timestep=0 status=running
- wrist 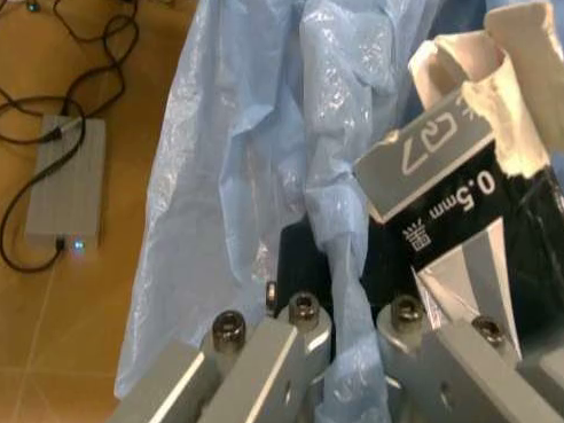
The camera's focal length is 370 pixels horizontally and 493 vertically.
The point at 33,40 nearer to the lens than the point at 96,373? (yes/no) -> No.
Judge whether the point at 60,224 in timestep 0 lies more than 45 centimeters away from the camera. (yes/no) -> Yes.
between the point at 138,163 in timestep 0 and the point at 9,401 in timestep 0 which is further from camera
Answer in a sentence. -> Of the point at 138,163 in timestep 0 and the point at 9,401 in timestep 0, the more distant from the viewpoint is the point at 138,163 in timestep 0.
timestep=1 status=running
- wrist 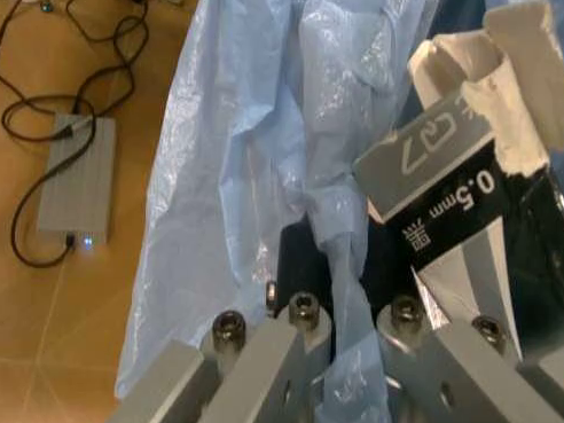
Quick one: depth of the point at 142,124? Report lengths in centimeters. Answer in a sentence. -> Looking through the camera, the point at 142,124 is about 103.2 centimeters away.
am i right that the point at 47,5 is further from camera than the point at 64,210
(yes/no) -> Yes.
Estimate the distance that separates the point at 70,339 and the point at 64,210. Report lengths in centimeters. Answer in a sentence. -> The point at 64,210 lies at a distance from the point at 70,339 of about 21.4 centimeters.
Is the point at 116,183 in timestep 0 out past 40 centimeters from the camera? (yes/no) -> Yes.
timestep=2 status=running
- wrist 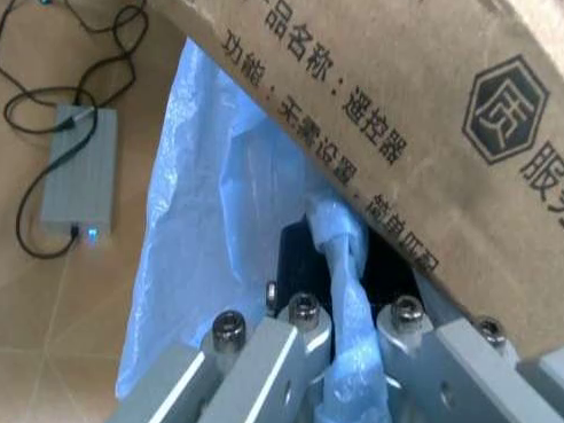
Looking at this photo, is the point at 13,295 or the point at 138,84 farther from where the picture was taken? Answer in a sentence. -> Of the point at 13,295 and the point at 138,84, the one with the larger depth is the point at 138,84.
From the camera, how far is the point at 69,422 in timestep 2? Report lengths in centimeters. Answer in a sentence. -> The point at 69,422 in timestep 2 is at a depth of 73.0 centimeters.
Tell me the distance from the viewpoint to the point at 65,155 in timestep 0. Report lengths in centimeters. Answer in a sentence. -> The point at 65,155 in timestep 0 appears at a camera distance of 88.4 centimeters.
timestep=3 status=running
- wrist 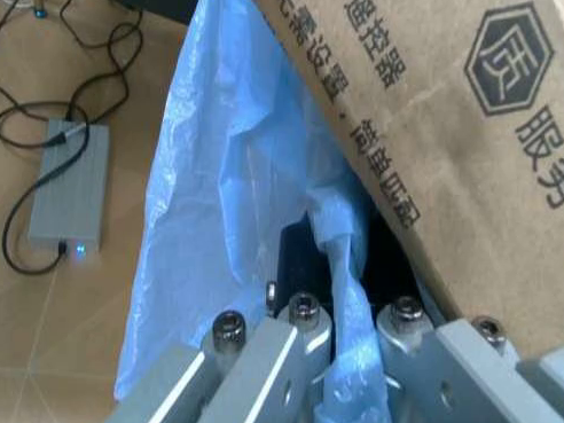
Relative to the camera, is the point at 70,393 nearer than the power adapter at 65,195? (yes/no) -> Yes.
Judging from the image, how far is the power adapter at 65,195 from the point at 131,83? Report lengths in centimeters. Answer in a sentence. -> The distance separating the power adapter at 65,195 and the point at 131,83 is roughly 34.3 centimeters.
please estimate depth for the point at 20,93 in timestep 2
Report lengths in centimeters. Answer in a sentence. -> From the lens, the point at 20,93 in timestep 2 is about 96.0 centimeters away.
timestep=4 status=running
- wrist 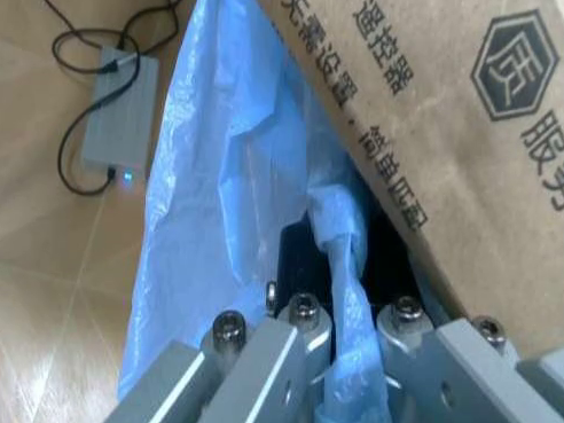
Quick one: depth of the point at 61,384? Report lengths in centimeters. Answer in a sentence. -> The z-distance from the camera to the point at 61,384 is 71.5 centimeters.
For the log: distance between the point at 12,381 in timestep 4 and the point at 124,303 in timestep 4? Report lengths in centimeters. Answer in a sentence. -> In the real scene, the point at 12,381 in timestep 4 and the point at 124,303 in timestep 4 are separated by 20.8 centimeters, point to point.
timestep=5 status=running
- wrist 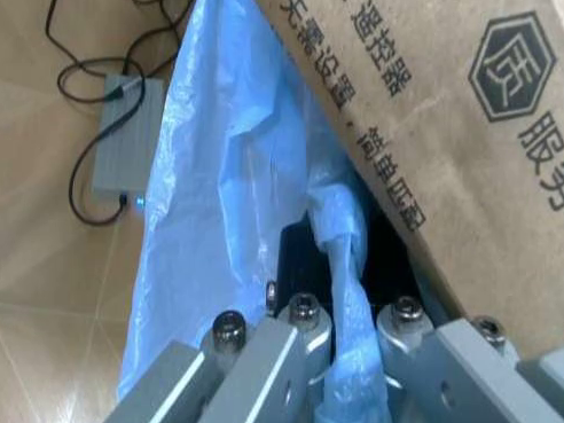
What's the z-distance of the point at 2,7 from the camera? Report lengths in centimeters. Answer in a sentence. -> Looking through the camera, the point at 2,7 is about 98.0 centimeters away.
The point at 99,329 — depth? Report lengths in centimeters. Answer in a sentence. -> The distance between the lens and the point at 99,329 is 75.1 centimeters.
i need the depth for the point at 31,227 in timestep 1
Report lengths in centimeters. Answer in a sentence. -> The camera is separated from the point at 31,227 in timestep 1 by 84.0 centimeters.
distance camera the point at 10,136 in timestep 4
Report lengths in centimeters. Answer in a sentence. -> The distance between the lens and the point at 10,136 in timestep 4 is 84.3 centimeters.
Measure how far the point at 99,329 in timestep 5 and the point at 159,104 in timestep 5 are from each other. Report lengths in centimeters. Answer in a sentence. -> The real-world distance between the point at 99,329 in timestep 5 and the point at 159,104 in timestep 5 is approximately 41.7 centimeters.
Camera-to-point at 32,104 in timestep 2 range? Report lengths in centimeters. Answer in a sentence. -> The depth of the point at 32,104 in timestep 2 is 95.6 centimeters.
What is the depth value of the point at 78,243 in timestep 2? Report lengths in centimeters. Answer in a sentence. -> The camera is separated from the point at 78,243 in timestep 2 by 86.1 centimeters.
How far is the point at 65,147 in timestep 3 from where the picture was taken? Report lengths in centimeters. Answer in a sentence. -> The range from the camera to the point at 65,147 in timestep 3 is 90.6 centimeters.
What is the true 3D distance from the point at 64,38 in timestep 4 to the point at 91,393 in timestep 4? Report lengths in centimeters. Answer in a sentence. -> The distance from the point at 64,38 in timestep 4 to the point at 91,393 in timestep 4 is 65.7 centimeters.
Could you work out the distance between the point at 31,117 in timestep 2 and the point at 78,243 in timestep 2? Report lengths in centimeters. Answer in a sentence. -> The distance separating the point at 31,117 in timestep 2 and the point at 78,243 in timestep 2 is roughly 28.8 centimeters.
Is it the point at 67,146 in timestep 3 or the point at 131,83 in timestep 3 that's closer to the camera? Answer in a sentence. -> Of the point at 131,83 in timestep 3 and the point at 67,146 in timestep 3, the one nearer the lens is the point at 67,146 in timestep 3.
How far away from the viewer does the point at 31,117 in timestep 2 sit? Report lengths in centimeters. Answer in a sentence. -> From the lens, the point at 31,117 in timestep 2 is about 94.3 centimeters away.
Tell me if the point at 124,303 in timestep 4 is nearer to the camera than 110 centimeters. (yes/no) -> Yes.
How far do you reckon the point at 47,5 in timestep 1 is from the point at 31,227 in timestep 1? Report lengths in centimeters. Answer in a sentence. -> As the crow flies, the point at 47,5 in timestep 1 to the point at 31,227 in timestep 1 is 53.9 centimeters.
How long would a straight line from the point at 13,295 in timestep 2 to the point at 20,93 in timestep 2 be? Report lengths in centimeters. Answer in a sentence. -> The segment joining the point at 13,295 in timestep 2 and the point at 20,93 in timestep 2 has a length of 40.4 centimeters.
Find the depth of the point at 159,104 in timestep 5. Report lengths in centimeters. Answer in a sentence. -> The camera sees the point at 159,104 in timestep 5 at a depth of 93.0 centimeters.
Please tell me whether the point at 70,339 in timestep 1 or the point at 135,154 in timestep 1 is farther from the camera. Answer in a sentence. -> Of the point at 70,339 in timestep 1 and the point at 135,154 in timestep 1, the one with the larger depth is the point at 135,154 in timestep 1.
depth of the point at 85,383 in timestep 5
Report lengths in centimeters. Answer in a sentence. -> Along the camera's viewing axis, the point at 85,383 in timestep 5 is 71.2 centimeters out.
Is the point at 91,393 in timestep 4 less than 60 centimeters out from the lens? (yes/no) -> No.
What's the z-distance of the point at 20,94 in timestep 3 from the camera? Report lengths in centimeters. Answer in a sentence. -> The camera is separated from the point at 20,94 in timestep 3 by 97.1 centimeters.
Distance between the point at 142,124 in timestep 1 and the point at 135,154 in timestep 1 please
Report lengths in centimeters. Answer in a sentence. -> In the real scene, the point at 142,124 in timestep 1 and the point at 135,154 in timestep 1 are separated by 7.7 centimeters, point to point.
